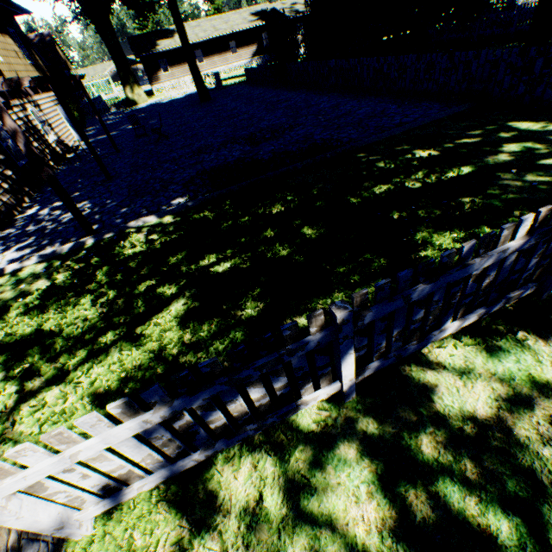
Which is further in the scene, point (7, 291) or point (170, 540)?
point (7, 291)

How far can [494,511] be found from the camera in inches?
76.1

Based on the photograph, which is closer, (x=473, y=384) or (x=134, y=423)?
(x=134, y=423)

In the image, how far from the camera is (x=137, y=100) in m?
32.5

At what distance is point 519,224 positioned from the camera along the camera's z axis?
87.9 inches

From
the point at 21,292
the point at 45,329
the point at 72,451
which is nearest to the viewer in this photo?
the point at 72,451

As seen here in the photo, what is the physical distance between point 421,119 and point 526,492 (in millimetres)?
9181

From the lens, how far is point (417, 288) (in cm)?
214

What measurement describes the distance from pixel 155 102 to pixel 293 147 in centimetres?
3037

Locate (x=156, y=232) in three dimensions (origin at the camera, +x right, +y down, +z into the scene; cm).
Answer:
(-273, -99, 630)

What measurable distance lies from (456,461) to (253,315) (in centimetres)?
249

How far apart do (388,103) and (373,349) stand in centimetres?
1139

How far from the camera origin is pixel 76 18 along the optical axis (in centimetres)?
2428

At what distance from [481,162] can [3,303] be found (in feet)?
32.7

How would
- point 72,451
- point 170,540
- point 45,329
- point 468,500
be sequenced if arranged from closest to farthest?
point 72,451
point 468,500
point 170,540
point 45,329

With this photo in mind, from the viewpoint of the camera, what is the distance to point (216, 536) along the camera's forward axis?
214cm

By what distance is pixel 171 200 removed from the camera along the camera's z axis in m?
7.60

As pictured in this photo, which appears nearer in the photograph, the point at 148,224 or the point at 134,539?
the point at 134,539

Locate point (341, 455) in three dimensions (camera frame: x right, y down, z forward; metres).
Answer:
(0.56, 1.54, 2.36)

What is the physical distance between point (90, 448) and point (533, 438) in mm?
3255

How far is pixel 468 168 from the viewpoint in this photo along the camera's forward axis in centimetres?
561

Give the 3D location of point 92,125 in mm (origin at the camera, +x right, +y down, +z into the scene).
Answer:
(-17234, -14153, 25953)

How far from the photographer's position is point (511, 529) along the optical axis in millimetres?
1857
